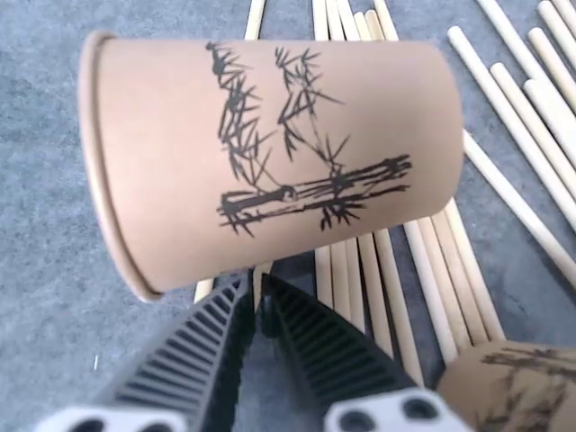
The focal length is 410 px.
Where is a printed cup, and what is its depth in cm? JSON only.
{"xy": [269, 153], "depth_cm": 8.2}
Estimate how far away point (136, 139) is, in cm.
7.6
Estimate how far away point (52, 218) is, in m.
0.153
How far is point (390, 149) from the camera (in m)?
0.088
